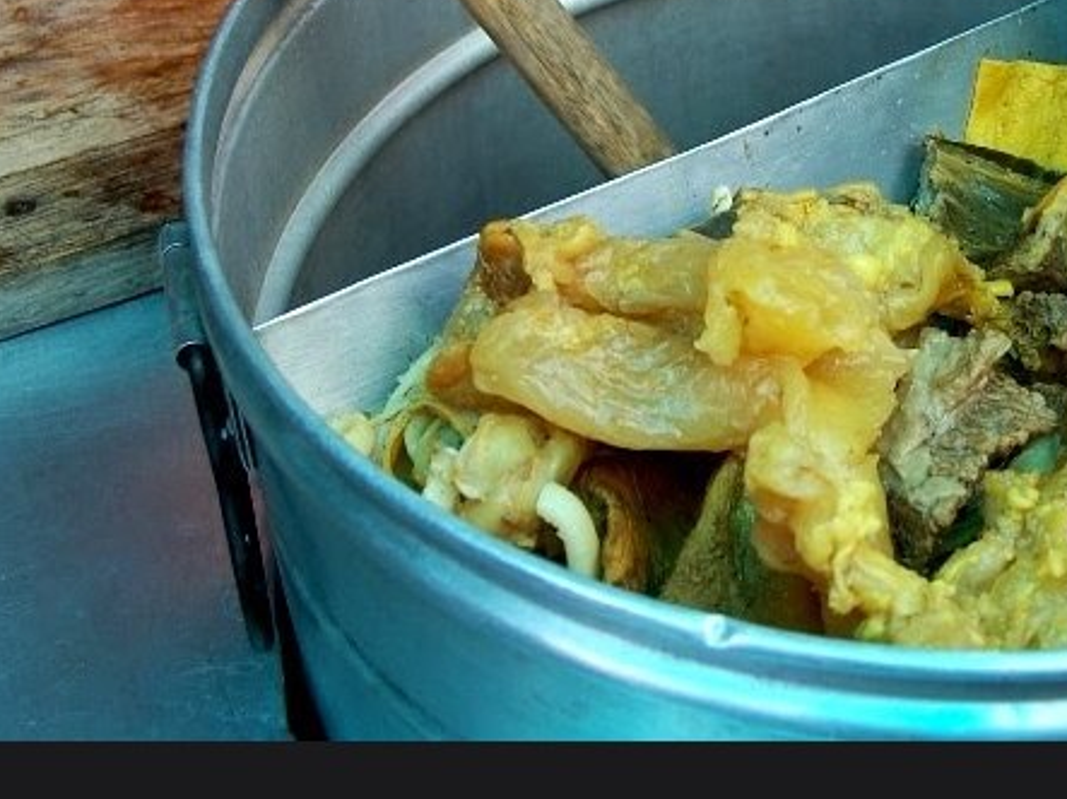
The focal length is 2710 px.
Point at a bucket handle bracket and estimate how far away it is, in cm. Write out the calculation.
Pixel: (220, 434)
Endpoints: (167, 227), (268, 646)
Size in pixels = √((268 − 167)² + (646 − 227)²) = 431 px
Actual size ≈ 11.2 cm
Depth = focal length × actual size ÷ size in pixels = 2710 × 11.2 ÷ 431 = 70.4 cm
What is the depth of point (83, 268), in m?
0.868
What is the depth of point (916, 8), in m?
0.947
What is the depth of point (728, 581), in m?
0.681
